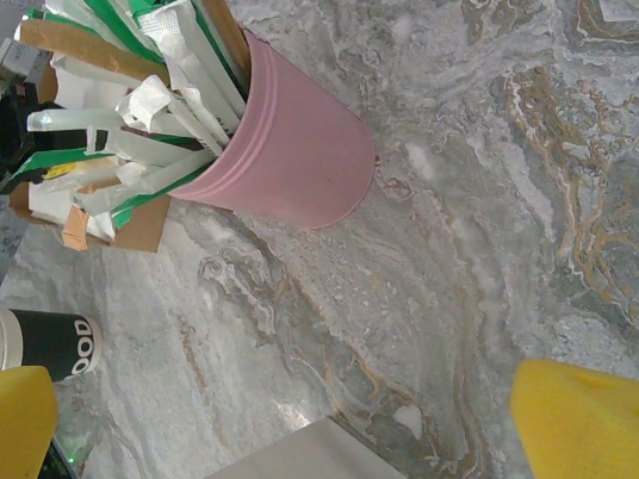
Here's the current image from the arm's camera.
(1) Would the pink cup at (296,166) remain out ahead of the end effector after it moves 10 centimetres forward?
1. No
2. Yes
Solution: 2
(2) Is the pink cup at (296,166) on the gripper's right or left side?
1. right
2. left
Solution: 1
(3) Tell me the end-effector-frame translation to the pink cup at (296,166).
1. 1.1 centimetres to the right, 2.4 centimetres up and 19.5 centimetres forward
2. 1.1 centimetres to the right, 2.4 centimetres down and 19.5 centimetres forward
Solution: 2
